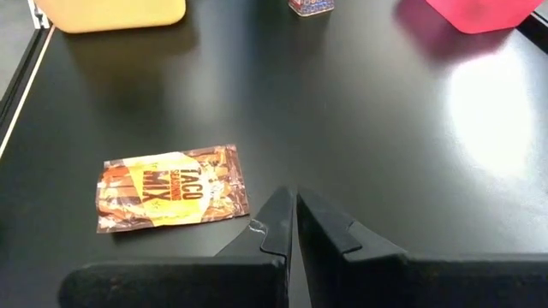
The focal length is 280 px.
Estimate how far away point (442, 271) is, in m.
0.035
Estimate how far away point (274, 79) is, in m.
0.354
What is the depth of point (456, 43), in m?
0.411
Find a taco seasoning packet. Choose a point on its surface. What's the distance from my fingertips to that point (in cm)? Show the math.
Where the fingertips would meet: pixel (300, 199), depth: about 10.9 cm
Taco seasoning packet: pixel (177, 187), depth: about 25.3 cm
Ahead = object depth - fingertip depth = 25.3 - 10.9 = 14.4 cm
Right of the fingertips: about -9.7 cm
Down from the fingertips: about 1.4 cm
Total distance = sqrt(ahead^2 + right^2 + down^2) = sqrt(14.4^2 + (-9.7)^2 + 1.4^2) = 17.4 cm
